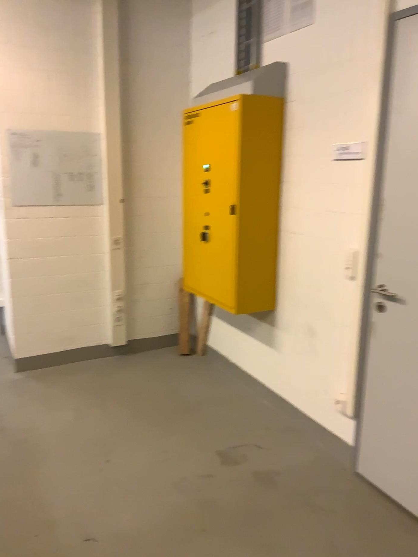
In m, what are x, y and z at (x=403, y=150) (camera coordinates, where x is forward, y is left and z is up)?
(2.09, -0.85, 0.56)

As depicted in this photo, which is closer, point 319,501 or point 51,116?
point 319,501

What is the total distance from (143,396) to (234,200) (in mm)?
1514

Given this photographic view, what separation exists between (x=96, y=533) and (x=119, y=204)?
242cm

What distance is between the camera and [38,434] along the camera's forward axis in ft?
9.38

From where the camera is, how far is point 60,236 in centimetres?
370

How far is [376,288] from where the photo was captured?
233 centimetres

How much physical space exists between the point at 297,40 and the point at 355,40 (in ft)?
1.59

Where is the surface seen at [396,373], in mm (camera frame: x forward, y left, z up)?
(2250, -877, -445)

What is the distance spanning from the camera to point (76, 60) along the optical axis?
3490 millimetres

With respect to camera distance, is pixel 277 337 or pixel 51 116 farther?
pixel 51 116

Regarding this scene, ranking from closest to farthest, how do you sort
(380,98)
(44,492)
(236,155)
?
(380,98), (44,492), (236,155)

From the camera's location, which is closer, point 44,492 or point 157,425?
point 44,492

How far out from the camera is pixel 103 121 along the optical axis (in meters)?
3.61

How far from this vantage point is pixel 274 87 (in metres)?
2.81

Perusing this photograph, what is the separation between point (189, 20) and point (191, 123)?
43.2 inches

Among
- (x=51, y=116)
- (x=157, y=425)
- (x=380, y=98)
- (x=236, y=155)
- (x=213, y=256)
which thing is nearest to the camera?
(x=380, y=98)

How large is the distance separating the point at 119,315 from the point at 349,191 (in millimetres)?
2262

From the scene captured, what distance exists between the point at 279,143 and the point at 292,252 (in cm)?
66

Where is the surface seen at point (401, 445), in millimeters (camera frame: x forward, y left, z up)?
(2262, -901, -785)

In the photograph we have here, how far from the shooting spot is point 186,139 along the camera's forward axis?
134 inches

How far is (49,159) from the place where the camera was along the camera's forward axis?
11.6 feet

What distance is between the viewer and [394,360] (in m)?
2.26
